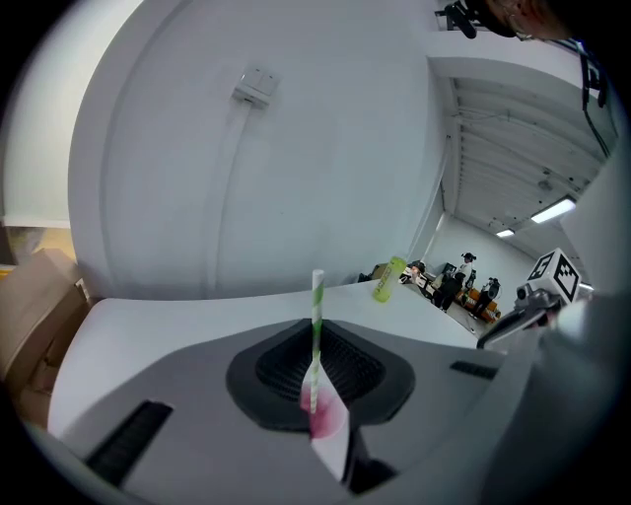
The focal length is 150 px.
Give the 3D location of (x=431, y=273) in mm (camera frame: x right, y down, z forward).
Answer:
(4535, 880, 4949)

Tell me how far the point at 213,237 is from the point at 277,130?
1.006 ft

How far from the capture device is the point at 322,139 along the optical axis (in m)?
0.383

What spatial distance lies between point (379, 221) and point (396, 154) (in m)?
0.389

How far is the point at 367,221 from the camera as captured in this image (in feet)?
2.428

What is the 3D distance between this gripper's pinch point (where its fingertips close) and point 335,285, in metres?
0.747

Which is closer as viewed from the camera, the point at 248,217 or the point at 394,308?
the point at 248,217

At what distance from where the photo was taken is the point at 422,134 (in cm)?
75.7

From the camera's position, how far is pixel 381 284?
51.7cm

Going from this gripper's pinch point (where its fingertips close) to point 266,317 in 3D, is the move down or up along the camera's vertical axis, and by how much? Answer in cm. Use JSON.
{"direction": "down", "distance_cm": 9.7}

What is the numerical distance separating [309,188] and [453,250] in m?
6.573

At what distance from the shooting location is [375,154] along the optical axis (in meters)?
0.549

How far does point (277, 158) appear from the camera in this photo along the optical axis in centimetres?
33.7

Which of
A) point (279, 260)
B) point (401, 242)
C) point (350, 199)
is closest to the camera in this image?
point (279, 260)

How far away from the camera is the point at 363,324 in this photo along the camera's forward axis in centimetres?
38.5

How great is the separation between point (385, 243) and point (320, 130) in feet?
2.970

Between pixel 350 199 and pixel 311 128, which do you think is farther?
pixel 350 199

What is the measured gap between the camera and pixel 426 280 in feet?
10.657

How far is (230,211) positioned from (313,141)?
0.299m

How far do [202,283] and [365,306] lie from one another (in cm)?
50.9

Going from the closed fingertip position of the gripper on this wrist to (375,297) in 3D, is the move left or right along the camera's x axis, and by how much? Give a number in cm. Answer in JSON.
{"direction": "right", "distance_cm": 21.7}

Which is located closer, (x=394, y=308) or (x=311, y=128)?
(x=311, y=128)

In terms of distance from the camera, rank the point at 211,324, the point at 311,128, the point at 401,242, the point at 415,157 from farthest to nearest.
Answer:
the point at 401,242 > the point at 415,157 > the point at 311,128 > the point at 211,324

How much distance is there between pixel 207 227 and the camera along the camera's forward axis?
0.305 metres

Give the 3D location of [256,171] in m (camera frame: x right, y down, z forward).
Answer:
(-0.143, -0.195, 0.321)

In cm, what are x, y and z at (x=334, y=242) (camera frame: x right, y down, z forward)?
(8.3, -4.0, 64.1)

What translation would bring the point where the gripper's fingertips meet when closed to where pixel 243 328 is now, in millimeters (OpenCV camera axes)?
(-154, 103, 152)
